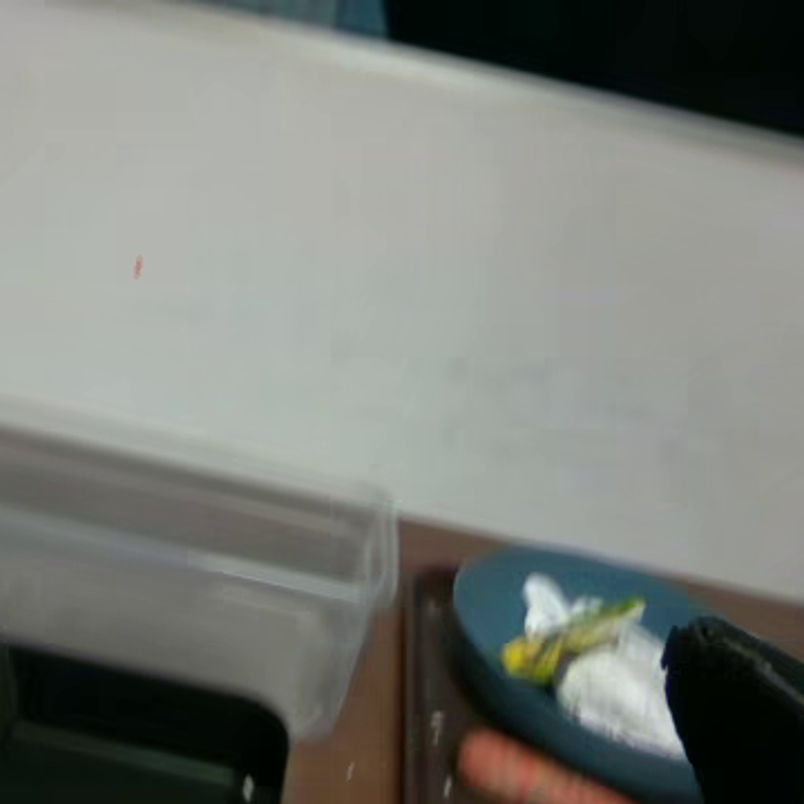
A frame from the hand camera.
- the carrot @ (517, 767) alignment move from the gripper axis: Right: 9 cm, then down: 24 cm.
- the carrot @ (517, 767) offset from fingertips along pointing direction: 17 cm.
